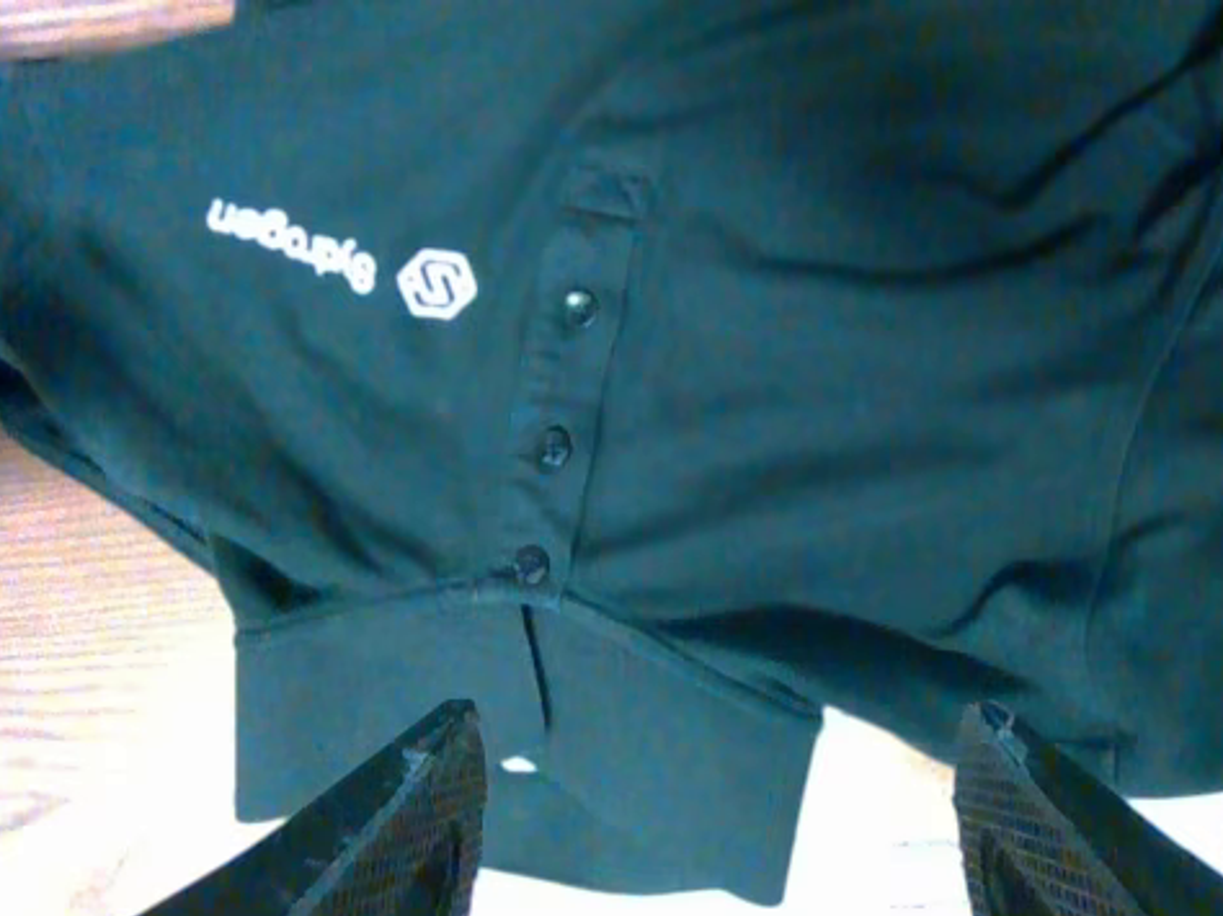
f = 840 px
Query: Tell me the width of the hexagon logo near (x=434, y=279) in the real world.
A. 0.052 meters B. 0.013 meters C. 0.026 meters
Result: C.
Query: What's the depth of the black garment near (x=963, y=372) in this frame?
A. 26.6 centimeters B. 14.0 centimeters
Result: A.
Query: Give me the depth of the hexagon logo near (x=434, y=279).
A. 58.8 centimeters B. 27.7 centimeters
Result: B.
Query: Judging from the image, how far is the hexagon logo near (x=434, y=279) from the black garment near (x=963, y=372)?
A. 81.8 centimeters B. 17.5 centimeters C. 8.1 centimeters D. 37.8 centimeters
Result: B.
